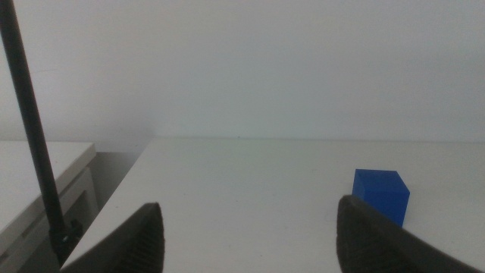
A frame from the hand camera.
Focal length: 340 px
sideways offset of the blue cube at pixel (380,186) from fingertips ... Right 6 inches.
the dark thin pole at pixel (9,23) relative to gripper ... Left 11 inches, up 2 inches and forward 12 inches.
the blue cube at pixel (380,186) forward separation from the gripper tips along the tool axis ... 10 inches.
